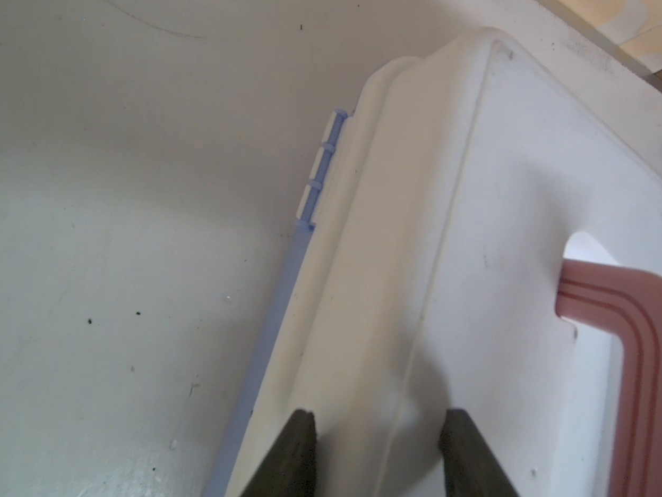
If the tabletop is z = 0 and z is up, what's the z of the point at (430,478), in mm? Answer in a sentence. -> It's 134 mm up.
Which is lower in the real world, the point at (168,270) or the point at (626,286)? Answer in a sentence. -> The point at (168,270) is lower.
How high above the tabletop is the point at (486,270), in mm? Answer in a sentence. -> It's 135 mm up.
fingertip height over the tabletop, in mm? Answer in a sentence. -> I'd estimate 119 mm.
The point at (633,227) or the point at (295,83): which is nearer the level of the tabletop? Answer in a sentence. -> It's the point at (295,83).
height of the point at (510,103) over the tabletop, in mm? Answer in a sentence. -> Its height is 135 mm.
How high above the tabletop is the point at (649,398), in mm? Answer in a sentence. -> Its height is 160 mm.
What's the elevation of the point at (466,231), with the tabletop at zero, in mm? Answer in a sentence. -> Its height is 135 mm.
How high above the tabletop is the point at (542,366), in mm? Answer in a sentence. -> Its height is 133 mm.
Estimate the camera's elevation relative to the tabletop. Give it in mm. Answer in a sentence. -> The camera is at 205 mm.
